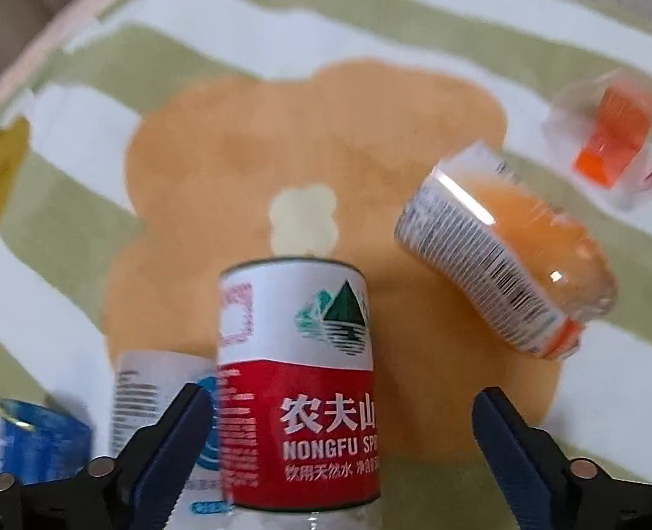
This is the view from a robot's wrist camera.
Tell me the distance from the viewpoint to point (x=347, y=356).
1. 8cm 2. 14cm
2

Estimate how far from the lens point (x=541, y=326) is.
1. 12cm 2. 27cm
1

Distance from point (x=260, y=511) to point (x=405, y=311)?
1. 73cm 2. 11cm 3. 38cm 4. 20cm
2

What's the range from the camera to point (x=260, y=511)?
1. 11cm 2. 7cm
1

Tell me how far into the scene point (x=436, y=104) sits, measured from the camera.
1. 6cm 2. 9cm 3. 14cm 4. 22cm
4

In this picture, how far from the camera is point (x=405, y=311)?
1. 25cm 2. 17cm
2

